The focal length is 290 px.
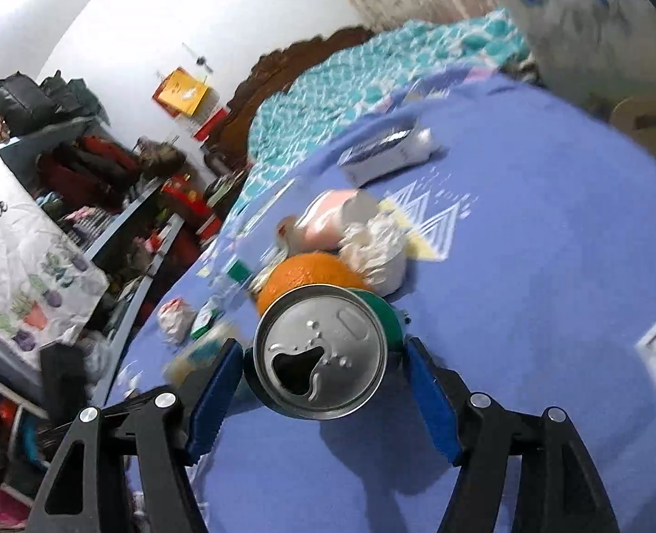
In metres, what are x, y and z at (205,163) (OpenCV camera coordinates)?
(-1.070, -0.914, 2.232)

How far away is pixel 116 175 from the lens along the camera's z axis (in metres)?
1.472

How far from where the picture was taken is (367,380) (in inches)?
3.96

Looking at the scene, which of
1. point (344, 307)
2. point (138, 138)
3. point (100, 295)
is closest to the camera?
point (344, 307)

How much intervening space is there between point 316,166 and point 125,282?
4.703ft

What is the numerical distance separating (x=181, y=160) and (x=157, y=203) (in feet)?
1.388

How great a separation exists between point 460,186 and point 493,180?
3.3 centimetres

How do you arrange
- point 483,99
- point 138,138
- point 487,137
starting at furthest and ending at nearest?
1. point 138,138
2. point 483,99
3. point 487,137

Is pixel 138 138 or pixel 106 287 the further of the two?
pixel 138 138

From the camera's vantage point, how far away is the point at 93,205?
1331mm

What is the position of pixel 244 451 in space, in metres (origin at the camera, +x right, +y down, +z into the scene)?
(-0.067, 0.148, 0.187)

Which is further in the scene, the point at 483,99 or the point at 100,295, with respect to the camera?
the point at 100,295

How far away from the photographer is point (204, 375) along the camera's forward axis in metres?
0.084

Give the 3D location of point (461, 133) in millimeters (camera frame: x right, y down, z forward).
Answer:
(164, -165, 295)

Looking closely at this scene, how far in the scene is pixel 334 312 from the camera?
0.111 metres

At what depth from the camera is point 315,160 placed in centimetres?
56.2

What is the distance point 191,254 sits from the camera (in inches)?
79.60

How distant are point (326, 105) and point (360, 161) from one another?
1.154 m

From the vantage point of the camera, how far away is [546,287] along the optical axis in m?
0.128

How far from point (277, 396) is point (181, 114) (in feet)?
8.634

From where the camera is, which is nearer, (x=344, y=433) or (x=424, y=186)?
(x=344, y=433)

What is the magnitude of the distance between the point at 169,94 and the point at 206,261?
2.124 m

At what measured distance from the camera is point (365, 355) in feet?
0.340
